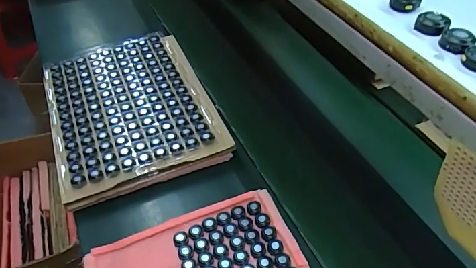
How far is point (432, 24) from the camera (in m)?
0.381
